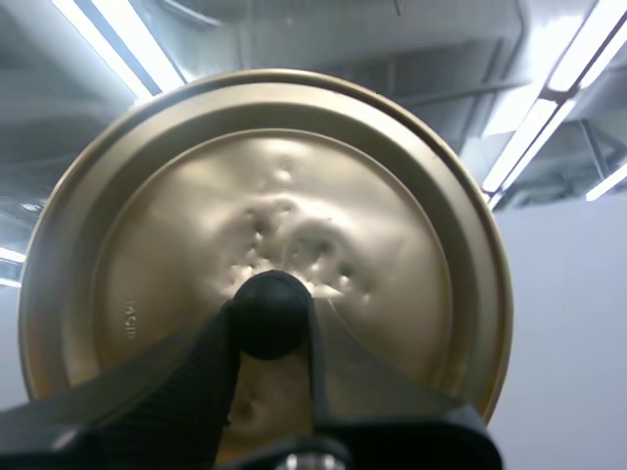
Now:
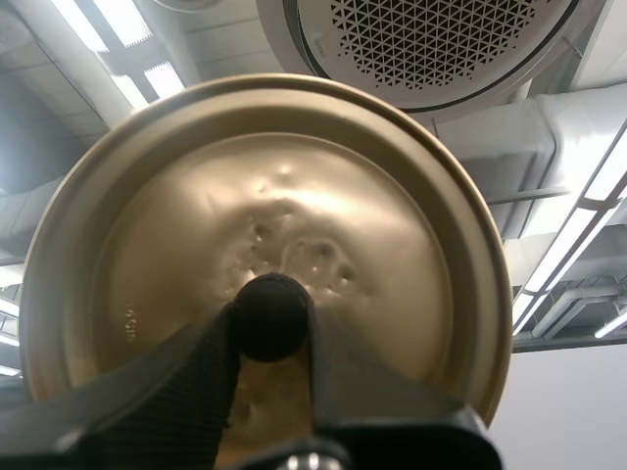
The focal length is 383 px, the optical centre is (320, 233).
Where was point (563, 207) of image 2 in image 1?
[525, 99]
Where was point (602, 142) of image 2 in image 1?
[569, 24]
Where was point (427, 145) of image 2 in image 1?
moved
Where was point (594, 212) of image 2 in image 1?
[554, 106]
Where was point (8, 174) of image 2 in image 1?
out of view
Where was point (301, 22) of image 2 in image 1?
out of view
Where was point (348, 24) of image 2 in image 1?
out of view
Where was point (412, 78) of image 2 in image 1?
out of view
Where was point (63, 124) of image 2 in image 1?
out of view
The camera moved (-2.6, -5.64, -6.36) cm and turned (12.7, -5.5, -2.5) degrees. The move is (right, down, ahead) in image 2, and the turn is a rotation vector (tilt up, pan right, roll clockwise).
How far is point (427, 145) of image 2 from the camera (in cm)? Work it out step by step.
In image 1: it moved, so can't triangulate
Depth ≈ 14.1 cm
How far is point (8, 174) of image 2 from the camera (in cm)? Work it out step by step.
In image 1: out of view, so can't triangulate
Depth ≈ 229.9 cm
